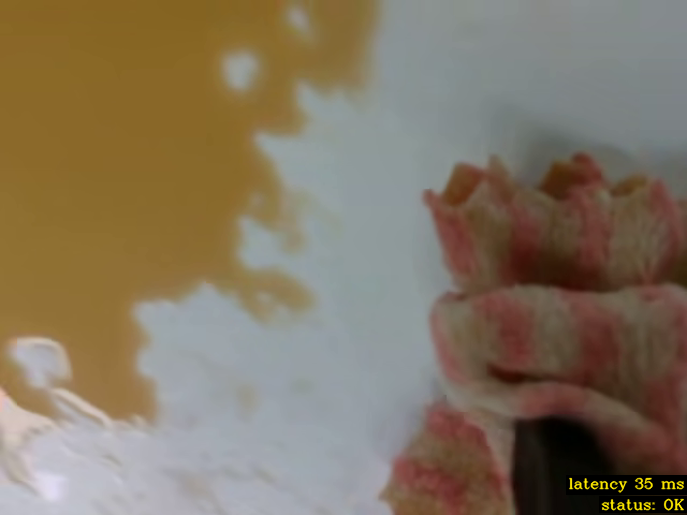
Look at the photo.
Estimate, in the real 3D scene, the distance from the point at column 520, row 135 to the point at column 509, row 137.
3 mm
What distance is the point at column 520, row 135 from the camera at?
145 mm
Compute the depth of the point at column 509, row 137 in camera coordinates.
145 mm
